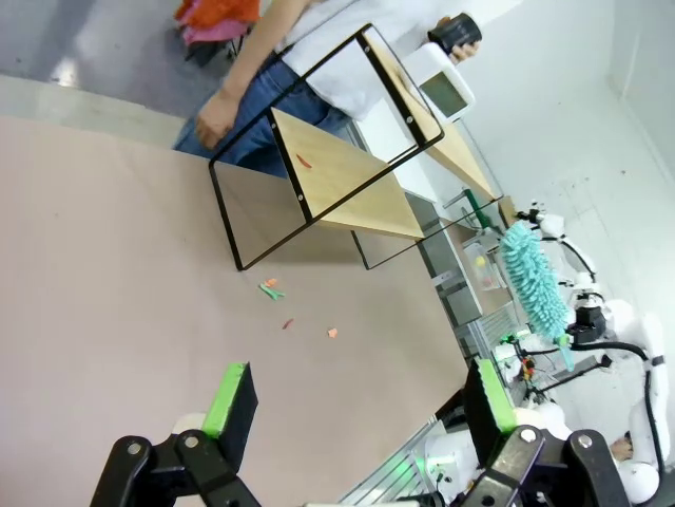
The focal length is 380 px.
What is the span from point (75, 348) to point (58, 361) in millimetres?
26

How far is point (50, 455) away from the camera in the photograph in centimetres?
25.2

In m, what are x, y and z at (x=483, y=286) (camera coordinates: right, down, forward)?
(0.845, 0.159, 2.099)

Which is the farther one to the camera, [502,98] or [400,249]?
[502,98]

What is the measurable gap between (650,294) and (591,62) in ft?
6.882

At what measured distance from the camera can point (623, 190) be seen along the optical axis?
2.740 meters

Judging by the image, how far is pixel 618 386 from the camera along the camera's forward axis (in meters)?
2.770

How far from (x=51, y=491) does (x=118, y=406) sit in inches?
4.99

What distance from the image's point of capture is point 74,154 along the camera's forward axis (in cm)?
41.1

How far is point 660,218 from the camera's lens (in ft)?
8.199

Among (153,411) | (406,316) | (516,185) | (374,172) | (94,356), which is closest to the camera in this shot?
(94,356)

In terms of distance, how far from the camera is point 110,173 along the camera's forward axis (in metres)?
0.451

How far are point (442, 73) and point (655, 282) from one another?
338.1cm

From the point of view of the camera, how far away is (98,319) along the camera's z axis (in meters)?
0.363

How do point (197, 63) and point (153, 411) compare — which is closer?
point (153, 411)

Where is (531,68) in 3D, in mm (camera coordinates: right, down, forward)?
(1527, -1505, 2485)

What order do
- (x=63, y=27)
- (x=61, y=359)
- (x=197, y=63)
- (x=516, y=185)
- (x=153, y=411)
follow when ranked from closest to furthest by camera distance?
(x=61, y=359) < (x=153, y=411) < (x=63, y=27) < (x=197, y=63) < (x=516, y=185)

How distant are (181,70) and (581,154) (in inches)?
133.10

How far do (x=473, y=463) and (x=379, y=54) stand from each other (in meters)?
0.994

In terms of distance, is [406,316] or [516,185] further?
[516,185]

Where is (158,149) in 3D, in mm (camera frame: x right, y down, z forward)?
(-280, -171, 538)

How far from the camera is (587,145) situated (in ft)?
9.703

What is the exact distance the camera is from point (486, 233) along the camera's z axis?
2386 mm
